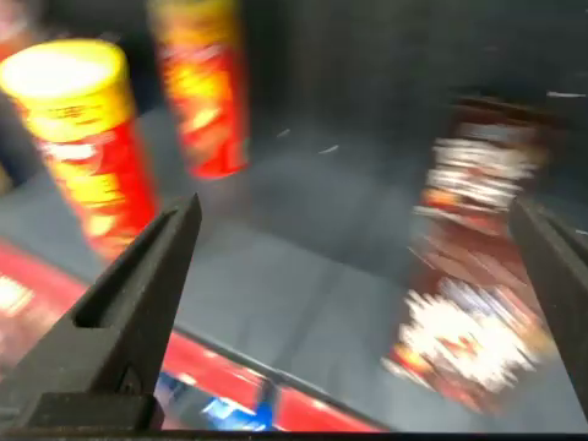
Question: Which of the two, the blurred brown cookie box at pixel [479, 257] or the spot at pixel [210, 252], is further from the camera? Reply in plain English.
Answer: Probably the spot at pixel [210, 252].

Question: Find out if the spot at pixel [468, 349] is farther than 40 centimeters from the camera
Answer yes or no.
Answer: No.

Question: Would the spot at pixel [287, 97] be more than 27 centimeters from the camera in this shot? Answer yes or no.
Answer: Yes.

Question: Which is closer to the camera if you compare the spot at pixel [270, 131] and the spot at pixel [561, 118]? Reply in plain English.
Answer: The closer one is the spot at pixel [561, 118].

